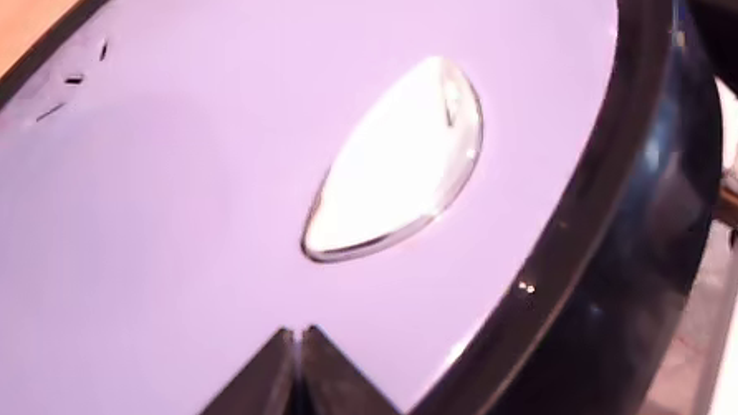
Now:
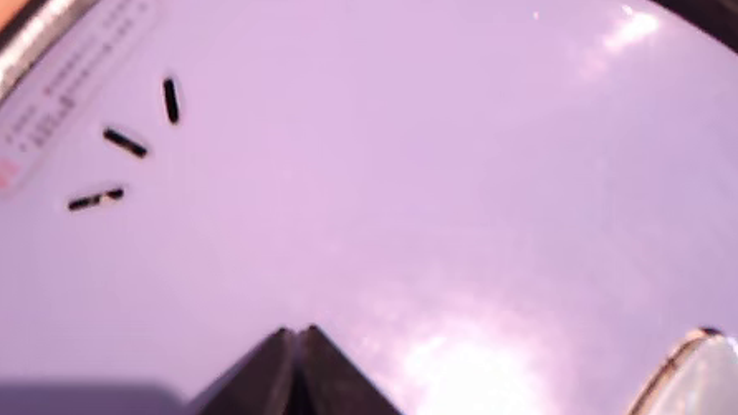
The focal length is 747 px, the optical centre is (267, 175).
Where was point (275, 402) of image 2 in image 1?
on the gripper
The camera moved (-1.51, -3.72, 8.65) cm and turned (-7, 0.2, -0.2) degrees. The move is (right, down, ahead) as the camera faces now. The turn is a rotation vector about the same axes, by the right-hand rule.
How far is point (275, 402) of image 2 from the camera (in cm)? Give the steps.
In image 1: it moves with the camera, so can't triangulate
Estimated depth ≈ 10.2 cm
